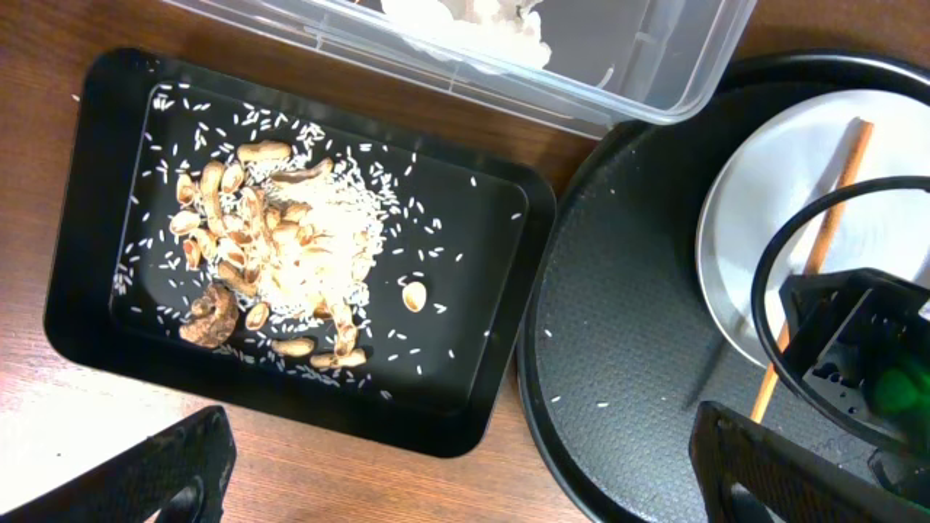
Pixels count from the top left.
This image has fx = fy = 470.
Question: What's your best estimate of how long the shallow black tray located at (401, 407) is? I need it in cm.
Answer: About 27.4 centimeters.

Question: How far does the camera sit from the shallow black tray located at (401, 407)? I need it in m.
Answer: About 0.331 meters.

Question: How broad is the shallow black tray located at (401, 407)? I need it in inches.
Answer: About 7.7 inches.

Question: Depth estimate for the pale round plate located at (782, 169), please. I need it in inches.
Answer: About 12.1 inches.

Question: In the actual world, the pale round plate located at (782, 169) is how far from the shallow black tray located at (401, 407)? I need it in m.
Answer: About 0.302 meters.

